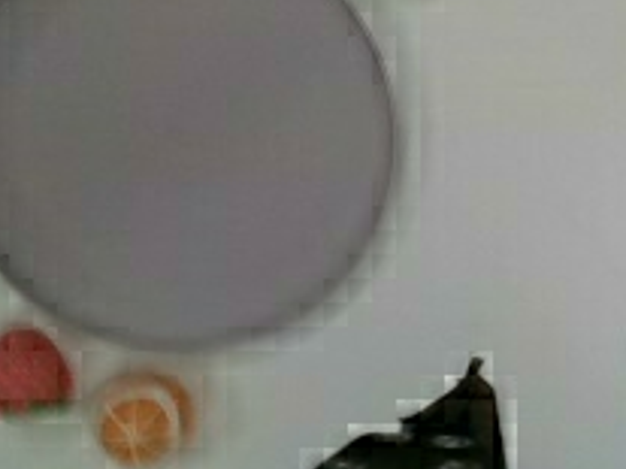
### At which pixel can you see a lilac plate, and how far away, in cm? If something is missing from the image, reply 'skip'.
<170, 119>, 51.9 cm

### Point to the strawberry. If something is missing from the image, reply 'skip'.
<28, 370>

